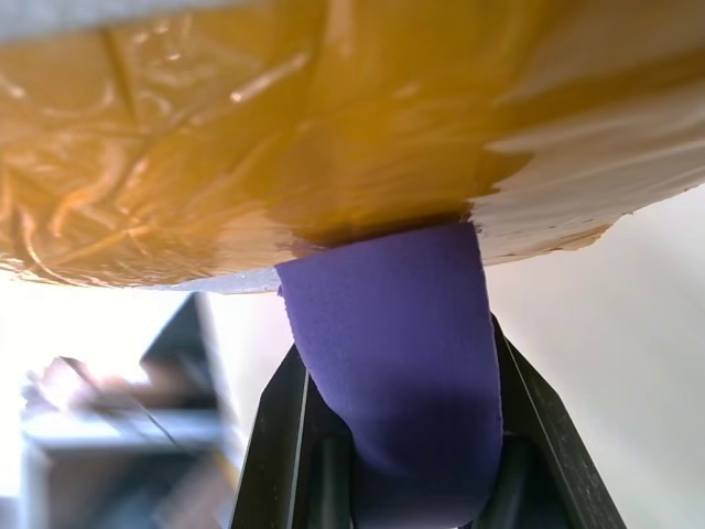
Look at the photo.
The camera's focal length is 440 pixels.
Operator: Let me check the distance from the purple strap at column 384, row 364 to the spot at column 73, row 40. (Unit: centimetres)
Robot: 4.6
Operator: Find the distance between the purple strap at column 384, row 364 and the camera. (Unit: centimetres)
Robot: 5.7
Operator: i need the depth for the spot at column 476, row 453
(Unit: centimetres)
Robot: 5.9
